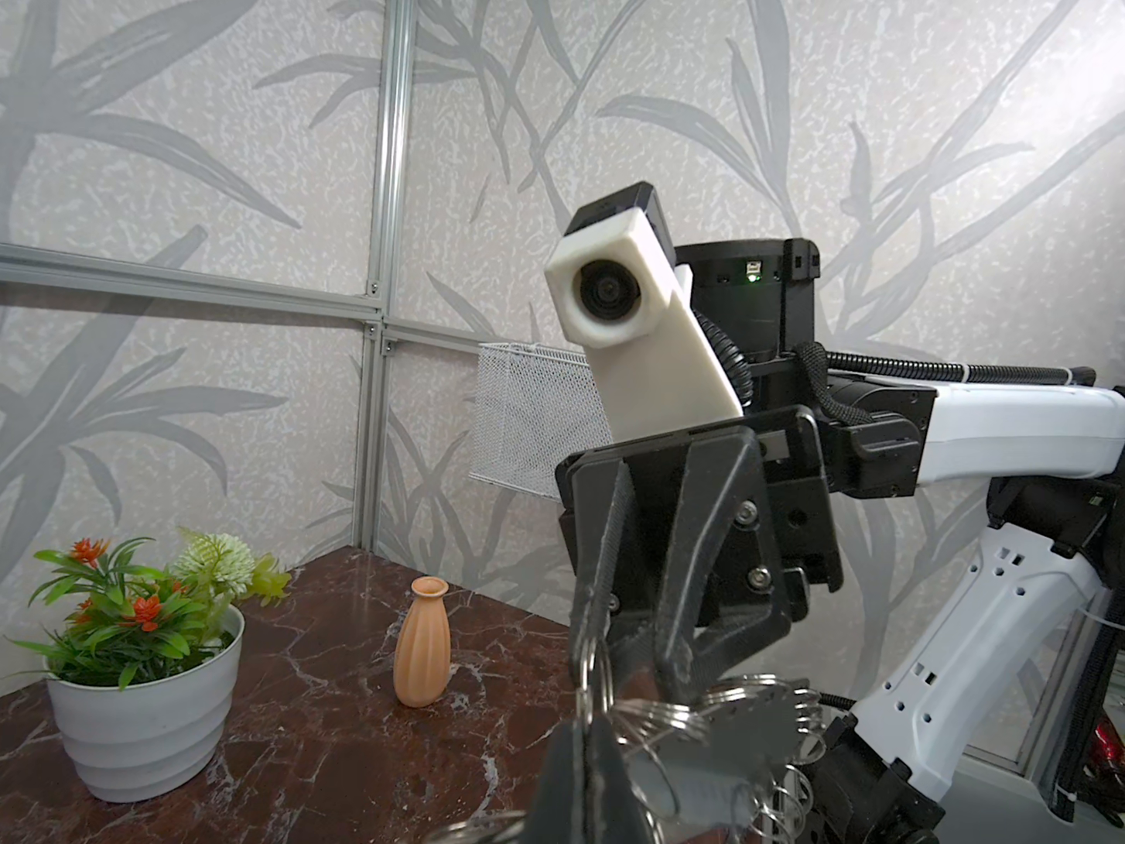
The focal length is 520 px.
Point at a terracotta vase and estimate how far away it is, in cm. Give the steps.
Position in the image: (424, 651)
Edge pixels: (422, 577), (422, 706)
Apparent size = 706 - 577 = 129 px
Physical size ≈ 13.3 cm
Depth = focal length * physical size / apparent size = 520 * 13.3 / 129 = 53.6 cm
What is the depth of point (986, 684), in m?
0.372
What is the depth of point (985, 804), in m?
0.581
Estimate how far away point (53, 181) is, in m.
0.482
